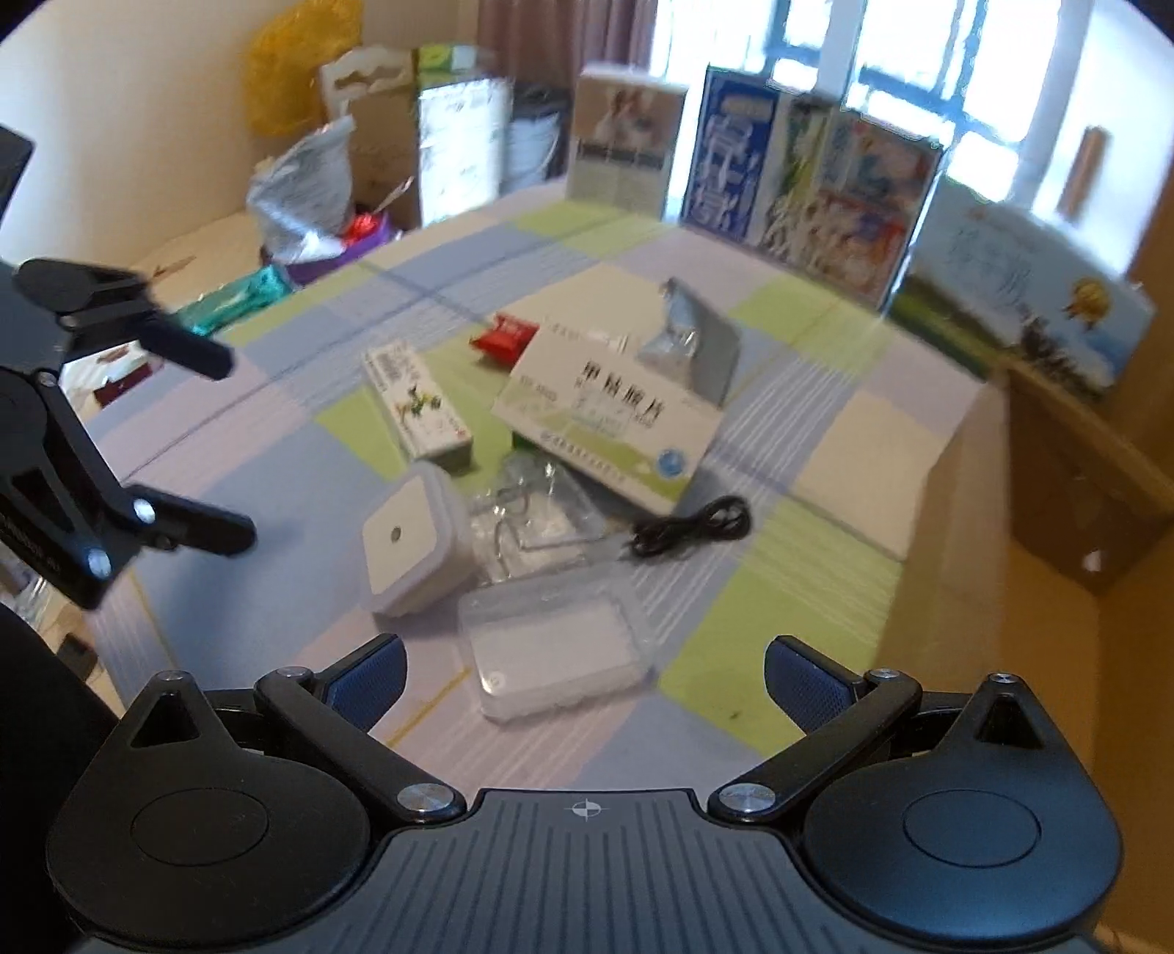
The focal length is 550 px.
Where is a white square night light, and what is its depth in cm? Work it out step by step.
Pixel: (409, 544)
Edges: (406, 472), (425, 608)
Size in pixels = sqrt((425 - 406)^2 + (608 - 472)^2) = 137 px
Real size ≈ 6.9 cm
Depth = focal length * real size / size in pixels = 550 * 6.9 / 137 = 27.7 cm
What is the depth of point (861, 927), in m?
0.033
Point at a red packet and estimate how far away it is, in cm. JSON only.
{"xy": [502, 337], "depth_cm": 41.0}
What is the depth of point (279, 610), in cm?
26.8
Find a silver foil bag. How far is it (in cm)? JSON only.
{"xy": [690, 330], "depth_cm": 36.2}
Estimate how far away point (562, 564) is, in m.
0.307
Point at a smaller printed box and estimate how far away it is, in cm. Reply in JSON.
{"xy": [623, 147], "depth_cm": 57.2}
